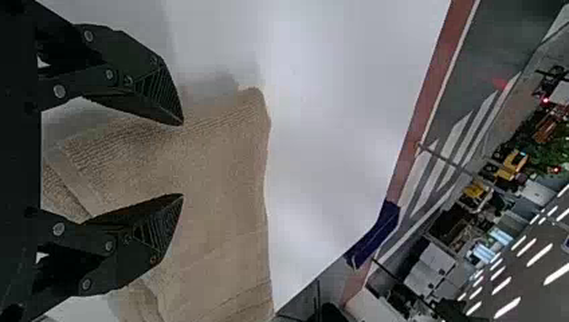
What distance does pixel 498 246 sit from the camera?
7819 millimetres

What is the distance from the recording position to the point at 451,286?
7594mm

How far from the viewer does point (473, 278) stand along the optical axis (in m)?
7.784

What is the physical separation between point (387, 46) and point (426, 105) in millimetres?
2848

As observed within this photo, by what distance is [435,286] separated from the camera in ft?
23.896

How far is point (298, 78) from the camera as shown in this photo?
299mm

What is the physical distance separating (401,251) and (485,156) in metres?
3.096

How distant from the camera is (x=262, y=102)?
0.846ft

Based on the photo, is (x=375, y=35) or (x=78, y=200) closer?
(x=78, y=200)

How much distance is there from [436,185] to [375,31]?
5672mm

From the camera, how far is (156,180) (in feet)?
0.741

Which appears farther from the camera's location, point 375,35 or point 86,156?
point 375,35

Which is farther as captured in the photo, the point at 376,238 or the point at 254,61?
the point at 376,238

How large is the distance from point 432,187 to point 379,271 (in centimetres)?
219.0

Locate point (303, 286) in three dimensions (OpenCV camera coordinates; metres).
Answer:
(0.046, 0.303, 0.693)

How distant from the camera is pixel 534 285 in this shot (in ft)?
19.727

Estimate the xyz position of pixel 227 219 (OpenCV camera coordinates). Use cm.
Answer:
(-6.0, 6.3, 30.7)

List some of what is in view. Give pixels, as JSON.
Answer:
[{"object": "red floor band", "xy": [435, 81]}]
